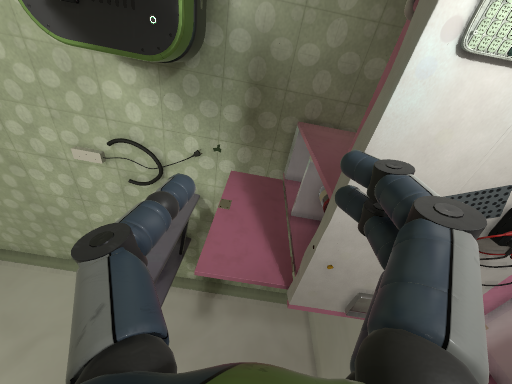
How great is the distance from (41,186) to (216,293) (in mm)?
1348

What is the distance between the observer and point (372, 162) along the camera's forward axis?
0.323 ft

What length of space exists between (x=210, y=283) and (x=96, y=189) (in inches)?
41.53

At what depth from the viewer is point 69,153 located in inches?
43.31

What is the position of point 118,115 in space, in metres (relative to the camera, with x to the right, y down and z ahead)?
(-0.664, -0.369, 0.974)

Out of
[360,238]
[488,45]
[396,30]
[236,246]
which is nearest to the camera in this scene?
[488,45]

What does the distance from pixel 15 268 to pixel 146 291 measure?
2.314m

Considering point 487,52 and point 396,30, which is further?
point 396,30

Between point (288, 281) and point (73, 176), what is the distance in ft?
4.466

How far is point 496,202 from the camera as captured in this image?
314mm

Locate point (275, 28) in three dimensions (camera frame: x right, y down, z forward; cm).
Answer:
(7.4, -61.9, 76.3)

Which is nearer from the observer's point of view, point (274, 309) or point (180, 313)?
point (180, 313)

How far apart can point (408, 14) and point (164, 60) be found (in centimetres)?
65.9

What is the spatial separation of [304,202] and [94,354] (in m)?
0.728

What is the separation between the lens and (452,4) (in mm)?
200

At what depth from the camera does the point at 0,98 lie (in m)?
0.963

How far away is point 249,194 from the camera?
2.771 ft

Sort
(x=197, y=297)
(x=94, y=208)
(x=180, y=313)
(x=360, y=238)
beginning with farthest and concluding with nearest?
1. (x=197, y=297)
2. (x=180, y=313)
3. (x=94, y=208)
4. (x=360, y=238)

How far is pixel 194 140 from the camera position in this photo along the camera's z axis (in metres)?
1.019

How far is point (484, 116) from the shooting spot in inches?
9.92

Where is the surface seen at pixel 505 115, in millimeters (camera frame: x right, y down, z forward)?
(309, -95, 250)

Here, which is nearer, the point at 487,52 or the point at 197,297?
the point at 487,52

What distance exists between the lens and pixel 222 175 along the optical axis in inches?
44.00
